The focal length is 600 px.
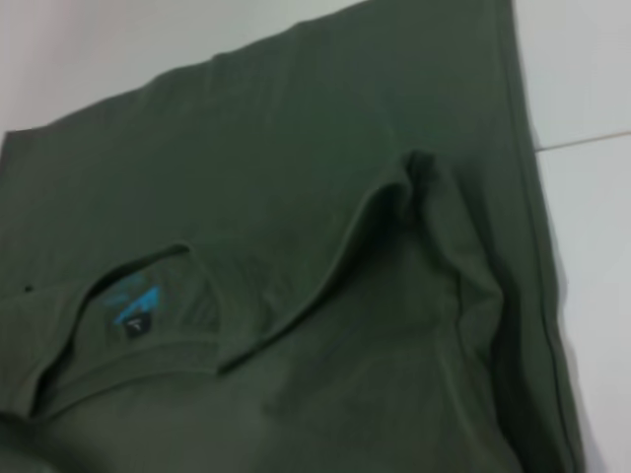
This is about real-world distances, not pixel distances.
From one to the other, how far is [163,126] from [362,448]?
1.133 ft

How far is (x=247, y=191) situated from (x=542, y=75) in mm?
201

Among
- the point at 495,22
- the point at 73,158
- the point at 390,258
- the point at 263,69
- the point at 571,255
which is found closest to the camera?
the point at 571,255

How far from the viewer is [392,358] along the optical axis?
29.2 centimetres

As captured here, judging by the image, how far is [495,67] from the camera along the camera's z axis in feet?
1.22

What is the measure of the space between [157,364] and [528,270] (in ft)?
0.72

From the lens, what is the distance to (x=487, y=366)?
26.9 centimetres

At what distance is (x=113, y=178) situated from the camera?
50.4 cm

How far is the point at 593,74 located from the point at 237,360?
25.4 cm

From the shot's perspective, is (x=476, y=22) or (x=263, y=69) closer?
(x=476, y=22)

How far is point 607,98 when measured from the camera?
12.60 inches

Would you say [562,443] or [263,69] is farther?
[263,69]

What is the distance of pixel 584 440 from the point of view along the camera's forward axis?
238mm

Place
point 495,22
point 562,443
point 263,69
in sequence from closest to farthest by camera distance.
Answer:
point 562,443, point 495,22, point 263,69

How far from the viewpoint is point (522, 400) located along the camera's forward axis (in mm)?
256

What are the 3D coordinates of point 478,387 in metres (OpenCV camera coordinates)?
(0.069, 0.066, 0.264)

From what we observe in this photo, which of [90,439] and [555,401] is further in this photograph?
[90,439]

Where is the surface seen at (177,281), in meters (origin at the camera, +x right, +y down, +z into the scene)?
(-0.094, 0.028, 0.395)

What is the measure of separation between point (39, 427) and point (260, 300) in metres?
0.17

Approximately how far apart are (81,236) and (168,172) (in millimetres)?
86

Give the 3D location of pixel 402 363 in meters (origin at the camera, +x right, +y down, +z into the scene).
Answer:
(0.039, 0.060, 0.288)

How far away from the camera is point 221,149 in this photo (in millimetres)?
457

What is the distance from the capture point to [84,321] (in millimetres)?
417
